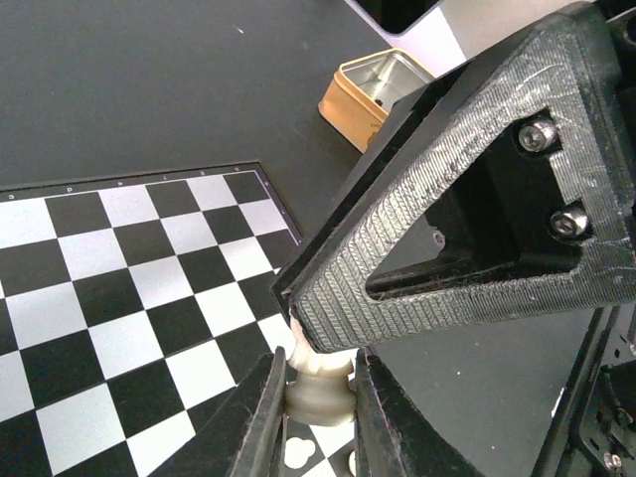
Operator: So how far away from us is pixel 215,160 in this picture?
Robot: 353 millimeters
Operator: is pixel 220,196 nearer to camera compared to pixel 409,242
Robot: Yep
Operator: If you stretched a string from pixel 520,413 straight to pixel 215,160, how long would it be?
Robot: 355 millimeters
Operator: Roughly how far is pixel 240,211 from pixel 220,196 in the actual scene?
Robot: 20 millimeters
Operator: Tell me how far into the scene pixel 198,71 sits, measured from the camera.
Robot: 414 millimeters
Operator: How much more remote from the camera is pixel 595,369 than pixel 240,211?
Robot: 98 millimeters
